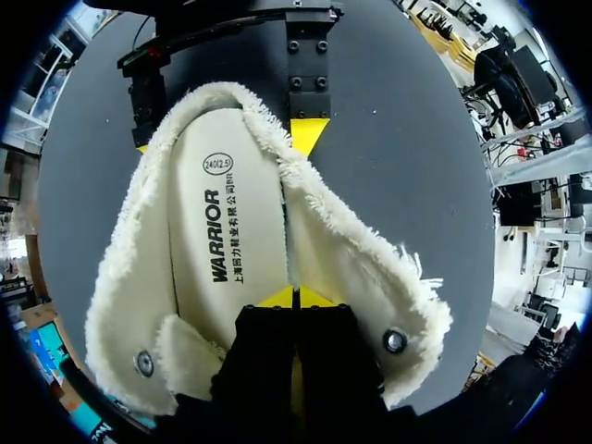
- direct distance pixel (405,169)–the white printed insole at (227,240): 5 in
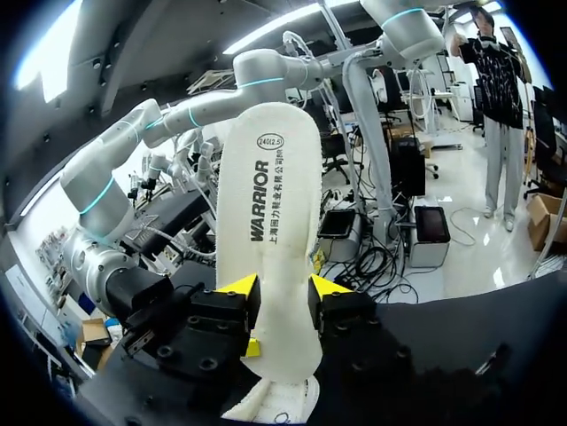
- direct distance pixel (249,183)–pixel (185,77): 207 in
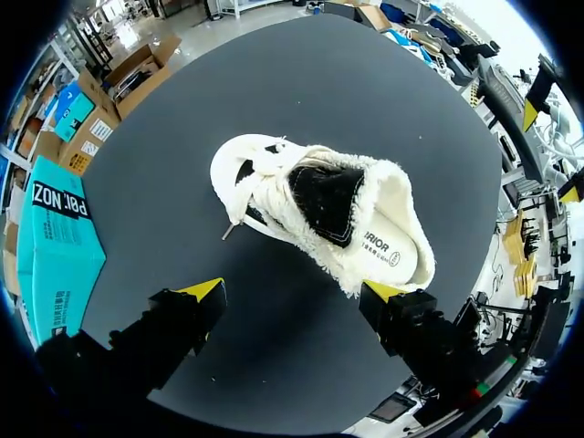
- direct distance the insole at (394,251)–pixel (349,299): 3 in
